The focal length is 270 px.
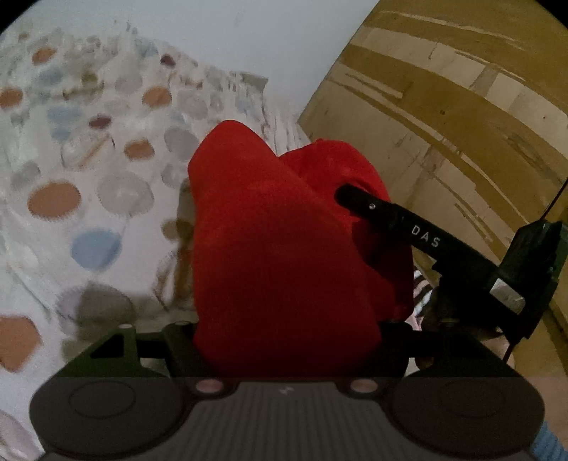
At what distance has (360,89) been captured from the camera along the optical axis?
1082mm

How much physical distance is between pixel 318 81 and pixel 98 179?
1.465 metres

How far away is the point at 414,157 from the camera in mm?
837

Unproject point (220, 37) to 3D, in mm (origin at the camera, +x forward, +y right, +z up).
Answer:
(986, -332, 1049)

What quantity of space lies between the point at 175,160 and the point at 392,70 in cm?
109.0

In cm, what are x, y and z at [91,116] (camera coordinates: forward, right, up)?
(28.9, -30.5, 20.3)

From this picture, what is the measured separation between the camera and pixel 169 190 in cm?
29.8

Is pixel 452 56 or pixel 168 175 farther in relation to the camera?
pixel 452 56

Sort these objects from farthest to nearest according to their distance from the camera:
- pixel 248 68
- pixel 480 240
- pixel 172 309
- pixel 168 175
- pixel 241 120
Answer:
pixel 248 68
pixel 480 240
pixel 241 120
pixel 168 175
pixel 172 309

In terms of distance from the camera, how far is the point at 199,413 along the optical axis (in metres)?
0.046

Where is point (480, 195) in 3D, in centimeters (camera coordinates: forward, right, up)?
(62.7, 58.6, 15.2)

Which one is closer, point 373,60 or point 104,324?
point 104,324

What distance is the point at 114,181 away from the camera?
0.250 meters

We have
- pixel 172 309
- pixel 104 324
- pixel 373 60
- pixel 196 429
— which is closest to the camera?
pixel 196 429

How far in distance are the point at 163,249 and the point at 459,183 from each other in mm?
832

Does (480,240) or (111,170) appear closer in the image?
(111,170)

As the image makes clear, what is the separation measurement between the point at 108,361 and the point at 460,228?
0.857m

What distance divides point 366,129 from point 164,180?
98.9 centimetres

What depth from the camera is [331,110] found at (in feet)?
4.072

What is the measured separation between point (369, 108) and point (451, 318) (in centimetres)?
111.0

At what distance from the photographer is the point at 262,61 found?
115.3 cm

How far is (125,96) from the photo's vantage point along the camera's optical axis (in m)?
0.351

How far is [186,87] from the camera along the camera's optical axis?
0.450 m
